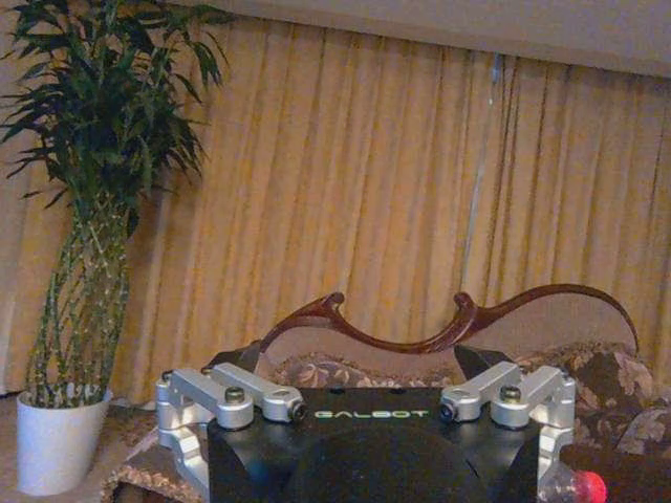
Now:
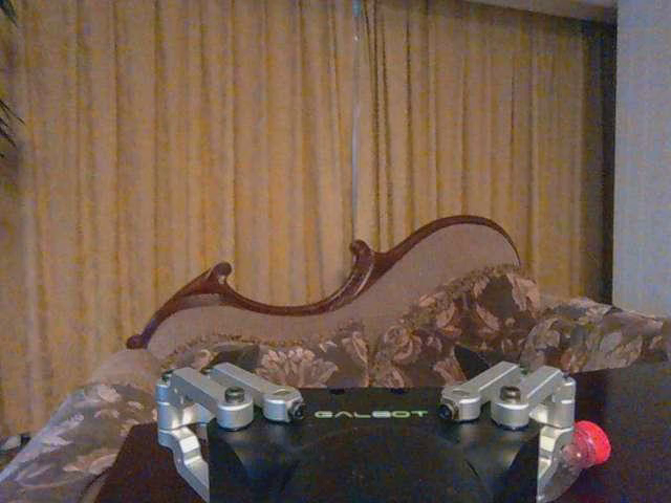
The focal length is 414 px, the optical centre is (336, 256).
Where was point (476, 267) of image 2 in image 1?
[581, 340]
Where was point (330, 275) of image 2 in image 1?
[432, 320]
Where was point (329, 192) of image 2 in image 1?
[443, 242]
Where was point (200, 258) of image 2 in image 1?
[320, 284]
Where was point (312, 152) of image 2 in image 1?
[433, 203]
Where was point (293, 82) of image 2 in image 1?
[424, 139]
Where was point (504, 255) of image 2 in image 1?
[617, 333]
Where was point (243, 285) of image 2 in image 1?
[352, 315]
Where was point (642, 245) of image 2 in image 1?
out of view
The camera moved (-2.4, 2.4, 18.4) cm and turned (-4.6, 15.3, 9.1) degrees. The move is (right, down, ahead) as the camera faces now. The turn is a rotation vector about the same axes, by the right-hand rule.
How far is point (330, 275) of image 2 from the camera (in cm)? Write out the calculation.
Same point in image 1: (432, 320)
Lens distortion: small
Without the rotation = (432, 320) rotated by (4.6, -15.3, -9.1) degrees = (326, 278)
Shift in x = 326 - 330 = -4 px, too small to triangulate
Estimated depth ≈ 218.6 cm
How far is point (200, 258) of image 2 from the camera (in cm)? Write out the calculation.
Same point in image 1: (320, 284)
Lens distortion: small
Without the rotation = (320, 284) rotated by (4.6, -15.3, -9.1) degrees = (208, 263)
Shift in x = 208 - 200 = 8 px, too small to triangulate
Estimated depth ≈ 203.0 cm
